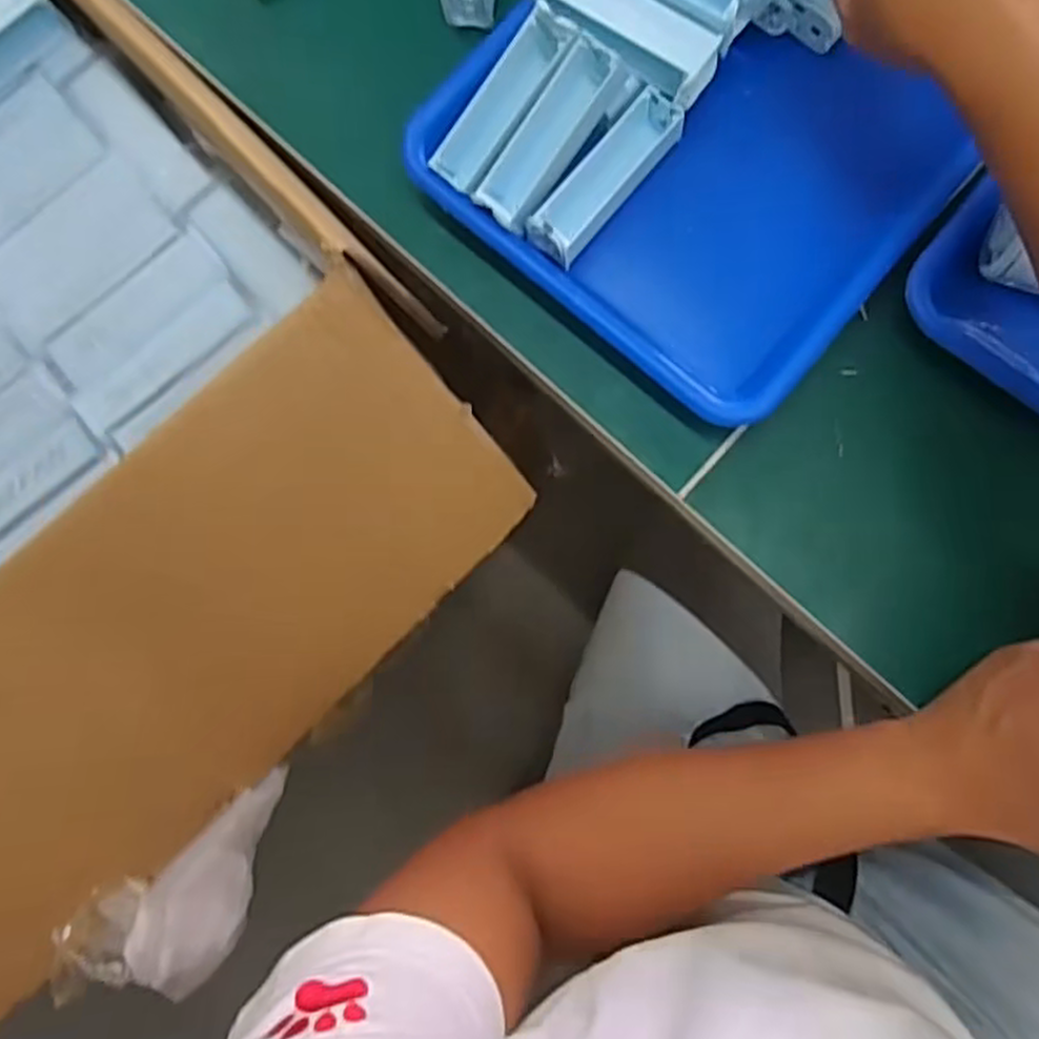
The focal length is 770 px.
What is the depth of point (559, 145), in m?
0.40
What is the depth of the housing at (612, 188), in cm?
42.0
